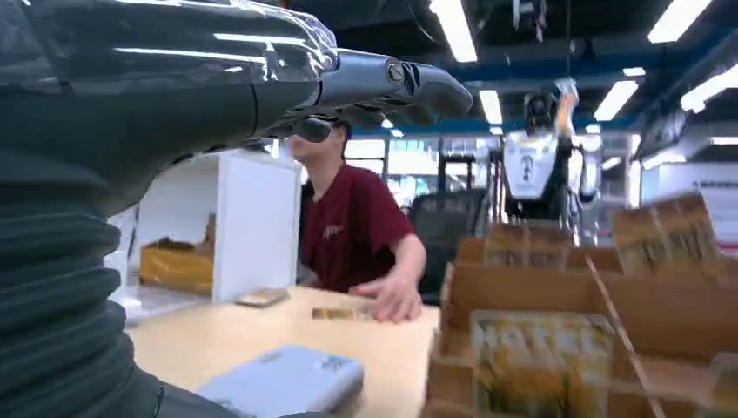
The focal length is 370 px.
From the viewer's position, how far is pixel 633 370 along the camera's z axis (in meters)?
0.18

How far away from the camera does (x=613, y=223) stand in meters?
0.25

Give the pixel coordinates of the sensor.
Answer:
(282, 383)

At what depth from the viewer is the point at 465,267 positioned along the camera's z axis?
0.926 ft

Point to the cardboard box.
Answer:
[522,297]
